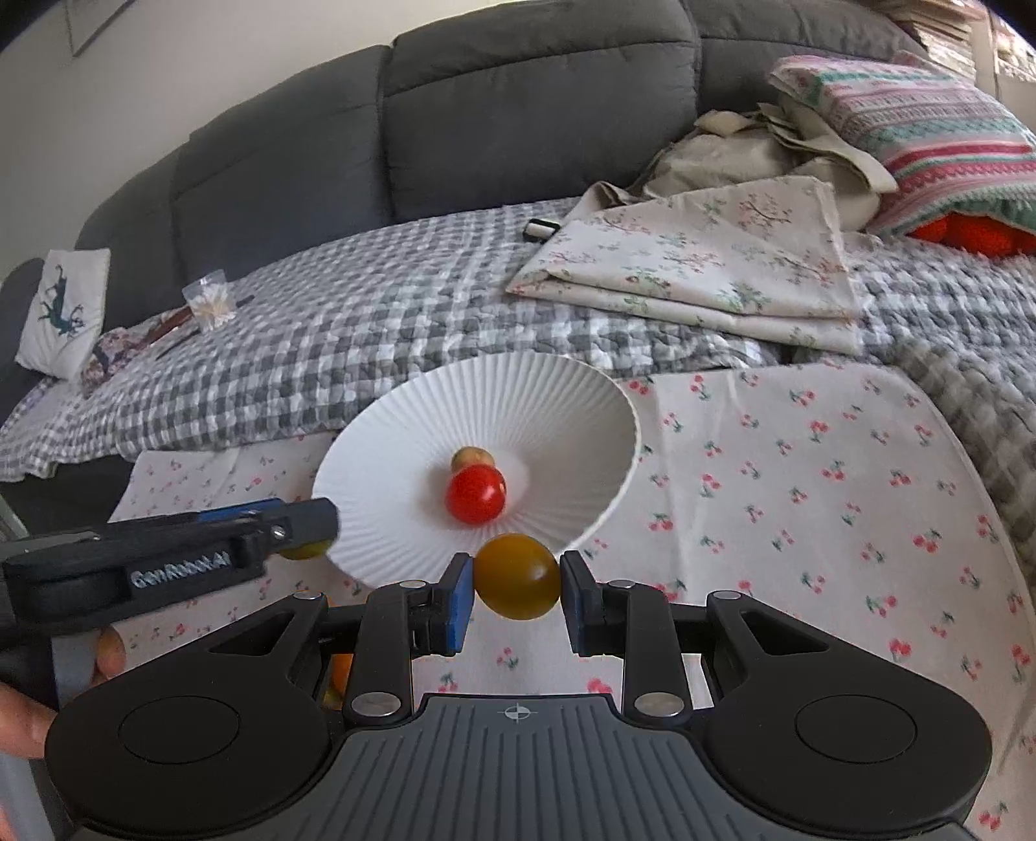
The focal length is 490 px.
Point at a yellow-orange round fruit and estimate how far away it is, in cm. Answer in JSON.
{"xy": [516, 570], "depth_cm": 12.8}
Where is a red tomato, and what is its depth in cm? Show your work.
Pixel: (476, 491)
Edge pixels: (475, 464), (475, 524)
Size in the image = 524 - 464 = 60 px
Real size ~ 3.7 cm
Depth = focal length * real size / size in the image = 490 * 3.7 / 60 = 30.2 cm
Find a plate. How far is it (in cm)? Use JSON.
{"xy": [559, 427], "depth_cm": 33.0}
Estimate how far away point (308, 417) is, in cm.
41.6
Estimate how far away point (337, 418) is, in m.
0.41
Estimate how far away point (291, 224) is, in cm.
82.1
